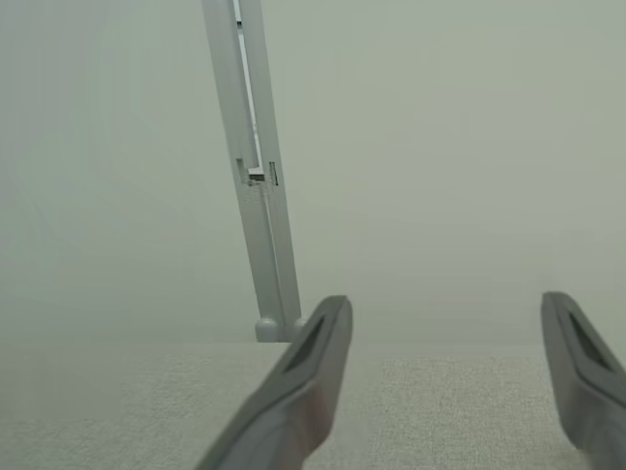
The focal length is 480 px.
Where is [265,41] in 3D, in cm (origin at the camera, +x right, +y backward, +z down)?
(-6.1, -71.8, -27.0)

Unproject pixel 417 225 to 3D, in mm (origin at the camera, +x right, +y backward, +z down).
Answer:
(160, -726, -16)

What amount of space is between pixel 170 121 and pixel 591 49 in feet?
2.033

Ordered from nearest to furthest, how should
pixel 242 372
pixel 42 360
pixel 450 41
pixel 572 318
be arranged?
pixel 572 318
pixel 242 372
pixel 42 360
pixel 450 41

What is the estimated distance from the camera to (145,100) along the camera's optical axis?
801 mm

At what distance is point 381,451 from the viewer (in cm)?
32.9

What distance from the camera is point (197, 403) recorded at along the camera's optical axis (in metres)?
0.421

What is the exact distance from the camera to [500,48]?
61.9 centimetres

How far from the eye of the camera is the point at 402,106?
2.241 ft

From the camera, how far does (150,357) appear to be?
20.45 inches

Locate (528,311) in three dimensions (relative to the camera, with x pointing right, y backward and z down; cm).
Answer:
(34.4, -71.0, 12.2)

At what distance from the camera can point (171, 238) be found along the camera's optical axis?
0.865 m

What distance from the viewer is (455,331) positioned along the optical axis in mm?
759

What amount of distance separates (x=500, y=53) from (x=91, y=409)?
61.4 centimetres

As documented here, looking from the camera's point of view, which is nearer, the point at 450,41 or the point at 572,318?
the point at 572,318

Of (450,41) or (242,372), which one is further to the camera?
(450,41)

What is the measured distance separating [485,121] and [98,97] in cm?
58.4

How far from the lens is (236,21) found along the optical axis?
2.379 feet

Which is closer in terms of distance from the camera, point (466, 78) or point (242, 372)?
point (242, 372)

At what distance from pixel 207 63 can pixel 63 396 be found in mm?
491

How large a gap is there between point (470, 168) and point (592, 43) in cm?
23.1

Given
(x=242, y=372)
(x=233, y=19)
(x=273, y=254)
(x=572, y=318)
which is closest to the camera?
(x=572, y=318)

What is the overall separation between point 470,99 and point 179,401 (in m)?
0.518
